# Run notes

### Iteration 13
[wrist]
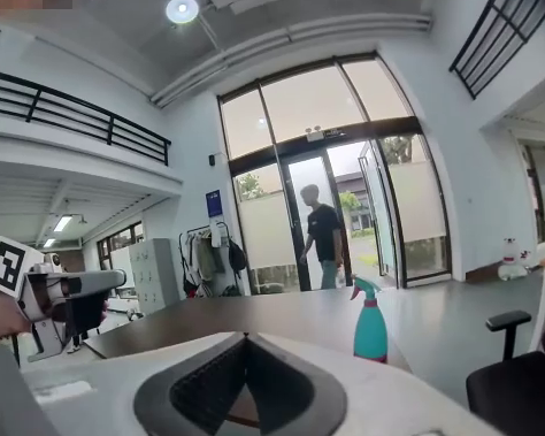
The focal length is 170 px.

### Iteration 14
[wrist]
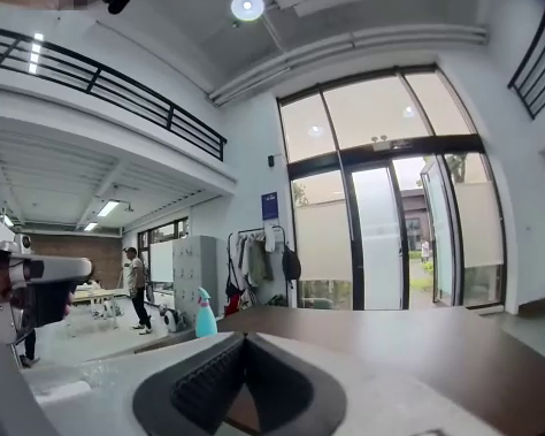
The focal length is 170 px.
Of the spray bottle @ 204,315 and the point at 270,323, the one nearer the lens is the spray bottle @ 204,315.
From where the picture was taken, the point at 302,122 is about 10.7 ft away.
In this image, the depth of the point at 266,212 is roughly 9.5 ft.
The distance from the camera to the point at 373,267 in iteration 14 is 7.8 ft.
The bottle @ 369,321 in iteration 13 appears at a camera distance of 1.0 ft.
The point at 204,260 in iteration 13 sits 7.8 ft from the camera.
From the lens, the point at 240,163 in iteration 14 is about 10.8 ft away.
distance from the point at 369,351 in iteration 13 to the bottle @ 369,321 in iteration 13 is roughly 0.2 ft
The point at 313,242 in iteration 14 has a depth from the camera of 9.2 ft.
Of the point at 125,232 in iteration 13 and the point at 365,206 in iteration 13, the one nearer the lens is the point at 365,206 in iteration 13.
